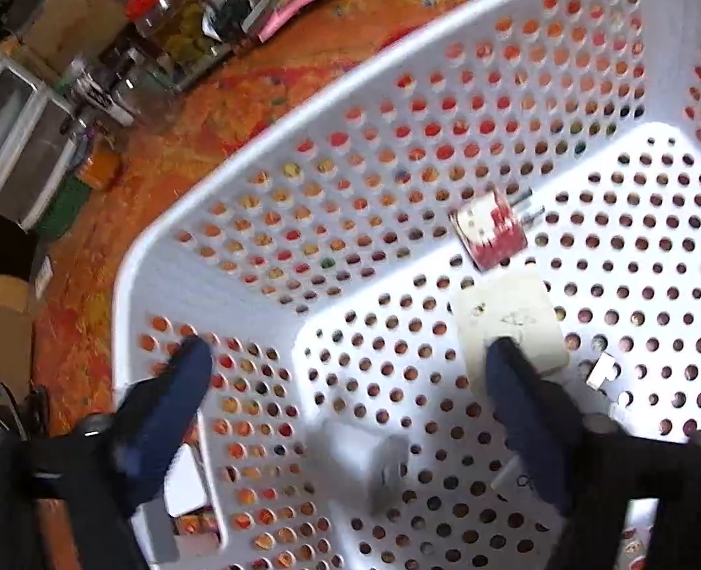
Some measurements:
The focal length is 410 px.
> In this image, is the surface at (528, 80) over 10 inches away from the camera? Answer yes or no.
no
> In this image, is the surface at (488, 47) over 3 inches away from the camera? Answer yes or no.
yes
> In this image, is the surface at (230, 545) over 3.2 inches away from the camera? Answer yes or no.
yes
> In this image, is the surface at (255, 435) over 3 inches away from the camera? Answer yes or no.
yes
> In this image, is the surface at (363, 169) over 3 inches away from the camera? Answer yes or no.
yes
